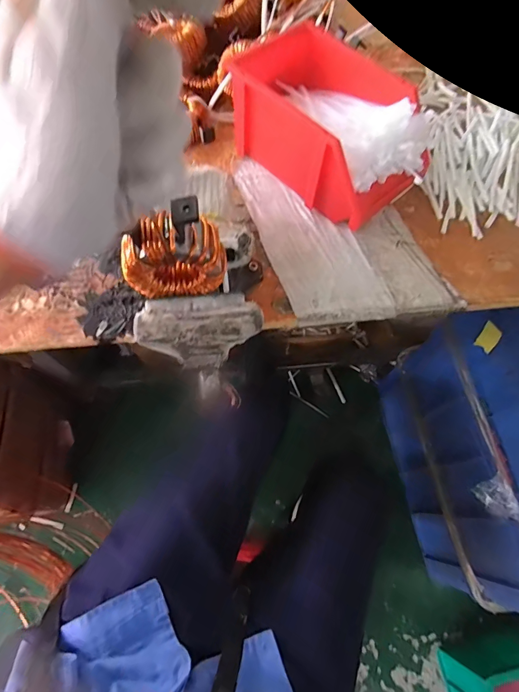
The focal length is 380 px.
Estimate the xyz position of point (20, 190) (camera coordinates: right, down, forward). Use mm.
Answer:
(-96, -62, 151)

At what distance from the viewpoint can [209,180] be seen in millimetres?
379

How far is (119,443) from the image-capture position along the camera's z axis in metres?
1.124

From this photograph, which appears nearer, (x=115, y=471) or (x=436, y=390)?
(x=436, y=390)

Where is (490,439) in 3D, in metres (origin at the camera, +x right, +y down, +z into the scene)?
(0.408, 0.165, 0.665)

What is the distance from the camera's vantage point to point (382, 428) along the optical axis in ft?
3.601

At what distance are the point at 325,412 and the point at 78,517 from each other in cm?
77.4

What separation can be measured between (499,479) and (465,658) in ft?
2.276

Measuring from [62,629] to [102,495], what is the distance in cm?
72.0

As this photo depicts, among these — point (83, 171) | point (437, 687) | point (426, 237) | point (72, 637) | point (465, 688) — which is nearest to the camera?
point (83, 171)

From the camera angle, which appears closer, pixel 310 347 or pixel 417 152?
pixel 417 152

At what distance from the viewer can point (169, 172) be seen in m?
0.204

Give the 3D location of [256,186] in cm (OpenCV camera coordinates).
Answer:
(-0.4, -22.3, 52.8)

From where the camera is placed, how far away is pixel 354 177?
0.431 metres

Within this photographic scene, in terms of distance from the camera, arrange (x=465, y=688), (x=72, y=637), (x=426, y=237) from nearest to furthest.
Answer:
1. (x=72, y=637)
2. (x=426, y=237)
3. (x=465, y=688)

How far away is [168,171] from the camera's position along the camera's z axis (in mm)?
203

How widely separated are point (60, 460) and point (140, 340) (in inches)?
33.83

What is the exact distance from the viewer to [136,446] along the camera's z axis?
1.116 m

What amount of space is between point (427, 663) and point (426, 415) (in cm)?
62.7

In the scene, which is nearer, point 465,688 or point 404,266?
point 404,266

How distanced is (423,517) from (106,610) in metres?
0.923

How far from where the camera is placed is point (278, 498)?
3.621 feet

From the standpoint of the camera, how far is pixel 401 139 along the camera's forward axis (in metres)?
0.431
